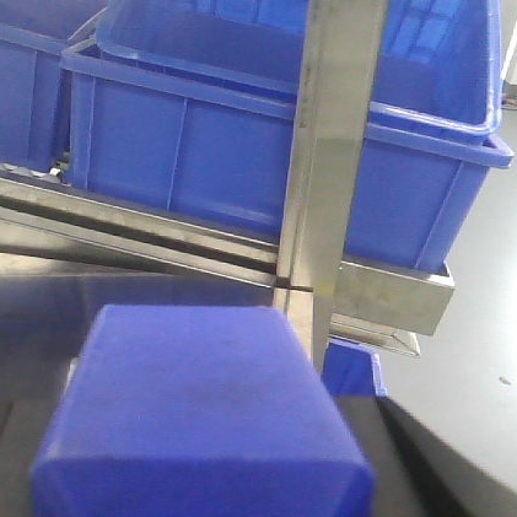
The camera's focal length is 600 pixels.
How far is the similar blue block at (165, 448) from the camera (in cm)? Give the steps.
Real span ≈ 4.0 cm
Opposite edges: (41, 448), (357, 448)
Span in pixels = 357 - 41 = 316 px
Distance = focal length · real span / span in pixels = 600 · 4.0 / 316 = 7.6 cm
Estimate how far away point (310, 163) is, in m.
0.571
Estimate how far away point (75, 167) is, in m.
0.694
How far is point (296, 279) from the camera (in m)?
0.629
